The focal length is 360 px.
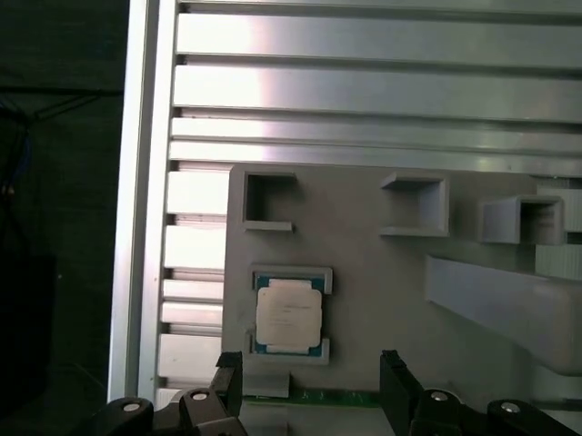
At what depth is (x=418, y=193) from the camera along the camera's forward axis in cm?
25.3

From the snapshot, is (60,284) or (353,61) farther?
(60,284)

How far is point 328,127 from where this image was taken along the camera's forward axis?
26.5 cm

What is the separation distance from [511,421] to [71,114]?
52.93 inches

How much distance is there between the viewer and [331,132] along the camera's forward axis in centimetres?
26.4

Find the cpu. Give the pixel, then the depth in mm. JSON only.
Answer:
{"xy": [288, 315], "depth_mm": 239}

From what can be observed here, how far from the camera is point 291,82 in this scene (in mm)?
265

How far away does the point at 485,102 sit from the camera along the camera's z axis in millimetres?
261

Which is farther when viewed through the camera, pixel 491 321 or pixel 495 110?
pixel 495 110

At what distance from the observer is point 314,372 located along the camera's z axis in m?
0.25

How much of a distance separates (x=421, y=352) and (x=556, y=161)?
16.9 cm

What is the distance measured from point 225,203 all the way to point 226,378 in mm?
160

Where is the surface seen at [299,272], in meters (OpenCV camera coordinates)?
(0.007, 0.034, 0.243)

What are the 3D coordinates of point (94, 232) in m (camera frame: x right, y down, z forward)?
(-0.612, 0.035, 1.124)

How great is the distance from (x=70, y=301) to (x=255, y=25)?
1146 millimetres

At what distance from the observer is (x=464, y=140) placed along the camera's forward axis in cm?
26.1

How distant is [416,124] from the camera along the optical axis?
0.862ft

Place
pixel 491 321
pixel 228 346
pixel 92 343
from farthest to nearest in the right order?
pixel 92 343 > pixel 228 346 > pixel 491 321
